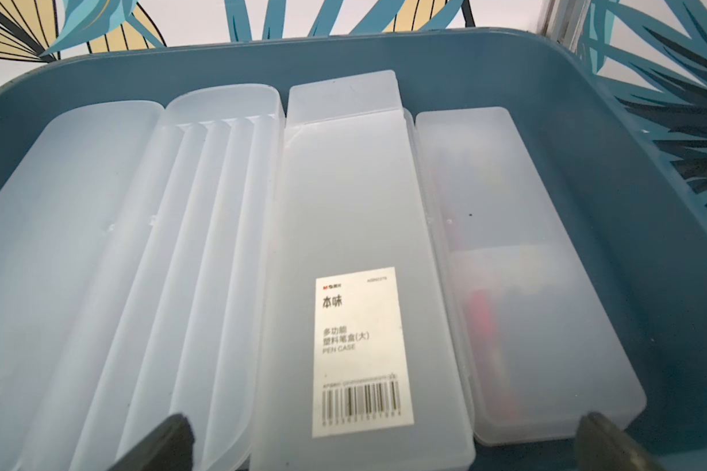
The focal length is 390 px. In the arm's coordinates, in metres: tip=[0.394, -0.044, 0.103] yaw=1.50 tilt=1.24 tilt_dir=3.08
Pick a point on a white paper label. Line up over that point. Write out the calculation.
White paper label: at (362, 381)
Spot straight below the gripper: (384, 467)
Error right in the picture ≈ -0.008 m
Error up in the picture ≈ 0.024 m
Picture right, in the arm's axes = (cos(yaw), sin(yaw)) = (cos(1.50), sin(1.50)) = (0.071, 0.997)
Picture up, in the arm's axes = (-sin(yaw), cos(yaw)) = (-0.997, 0.071)
Move = error right × picture right + error up × picture up = -0.008 × (0.071, 0.997) + 0.024 × (-0.997, 0.071) = (-0.024, -0.006) m
New position = tip + move = (0.394, -0.044) + (-0.024, -0.006) = (0.370, -0.050) m
Distance to move = √((-0.024)² + (-0.006)²) = 0.025 m
Lined up to begin with (within 0.02 m)? 0.025 ≥ 0.02, so no
